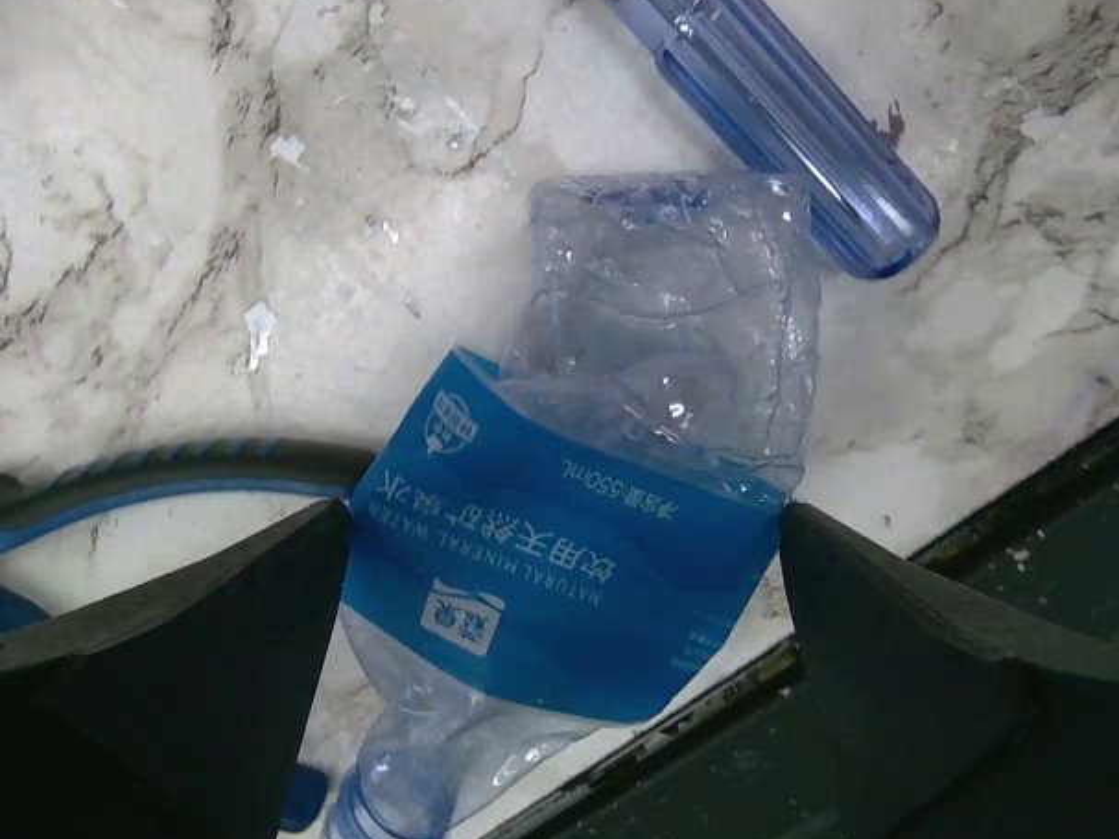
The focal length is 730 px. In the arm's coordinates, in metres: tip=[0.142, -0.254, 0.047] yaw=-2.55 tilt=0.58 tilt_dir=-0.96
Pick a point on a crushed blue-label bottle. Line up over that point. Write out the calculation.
Crushed blue-label bottle: at (572, 579)
Where the gripper would land: (563, 519)
Offset right in the image ≈ 0.001 m
Offset up in the image ≈ -0.007 m
Image right, in the arm's axes = (cos(yaw), sin(yaw)) = (cos(-2.55), sin(-2.55)) = (-0.830, -0.558)
Image up, in the arm's axes = (-sin(yaw), cos(yaw)) = (0.558, -0.830)
Move = offset right × image right + offset up × image up = 0.001 × (-0.830, -0.558) + (-0.007) × (0.558, -0.830) = (-0.005, 0.005) m
New position = tip + move = (0.142, -0.254) + (-0.005, 0.005) = (0.137, -0.249) m
Length of the move = √((-0.005)² + 0.005²) = 0.007 m
Already lined up (within 0.02 m)? 0.007 < 0.02, so yes
